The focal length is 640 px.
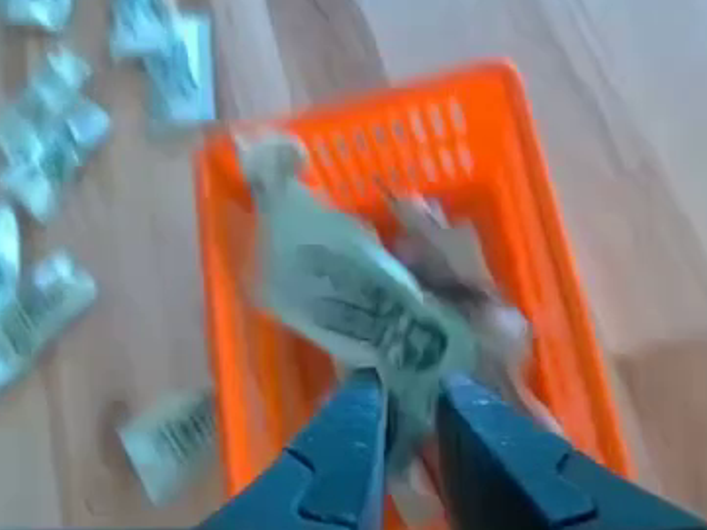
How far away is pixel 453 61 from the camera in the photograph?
279mm

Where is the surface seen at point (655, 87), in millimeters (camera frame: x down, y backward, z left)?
(-70, -254, -119)

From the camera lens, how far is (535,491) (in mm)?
64

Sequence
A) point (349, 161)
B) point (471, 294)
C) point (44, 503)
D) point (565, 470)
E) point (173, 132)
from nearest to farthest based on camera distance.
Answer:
point (565, 470) → point (471, 294) → point (349, 161) → point (44, 503) → point (173, 132)

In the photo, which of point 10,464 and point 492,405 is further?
point 10,464

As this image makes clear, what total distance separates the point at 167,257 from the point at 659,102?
0.21 metres

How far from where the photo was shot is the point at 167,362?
26.9 centimetres

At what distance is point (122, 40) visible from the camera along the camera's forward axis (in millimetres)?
326

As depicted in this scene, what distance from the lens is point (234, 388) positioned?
0.658 ft

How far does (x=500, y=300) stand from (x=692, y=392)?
0.243 ft

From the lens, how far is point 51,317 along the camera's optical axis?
28.4 cm

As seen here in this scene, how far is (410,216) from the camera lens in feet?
0.78

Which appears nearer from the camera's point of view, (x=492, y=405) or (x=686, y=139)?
(x=492, y=405)

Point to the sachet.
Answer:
[392, 382]

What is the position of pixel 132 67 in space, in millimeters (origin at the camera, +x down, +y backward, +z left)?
(-98, -321, 110)

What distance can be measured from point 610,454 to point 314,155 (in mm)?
139

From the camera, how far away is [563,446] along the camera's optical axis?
0.247 ft

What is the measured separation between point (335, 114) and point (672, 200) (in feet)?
0.43
